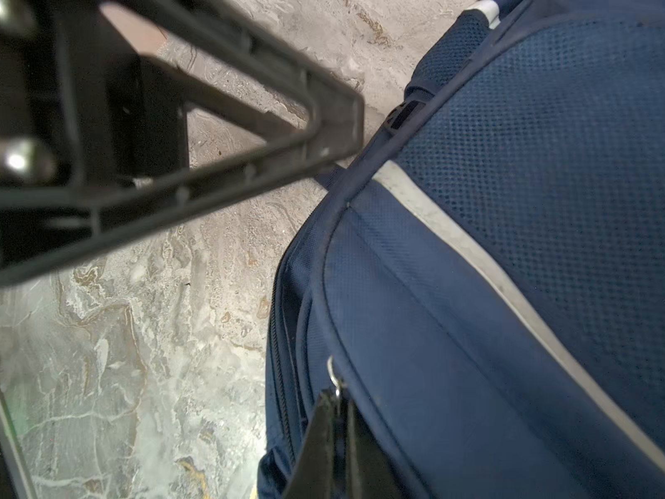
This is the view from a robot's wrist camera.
What depth would a depth sensor at the camera report for the student bag at column 562, row 259?
=> Around 75 millimetres.
Estimate the camera's range to the marble table at column 108, row 345.
=> Roughly 248 millimetres.
Estimate how far from the lens the surface at column 380, row 453 is.
=> The depth is 67 millimetres.
Which is further off, the surface at column 458, row 126 or the surface at column 180, row 453?
=> The surface at column 180, row 453 is further away.
What is the distance between the camera and the surface at column 573, row 186?
=> It's 80 millimetres away.
Estimate depth: the surface at column 247, row 418.
=> That's 195 millimetres.
Give the depth of the surface at column 656, row 301 relative to the camera.
=> It's 68 millimetres away.
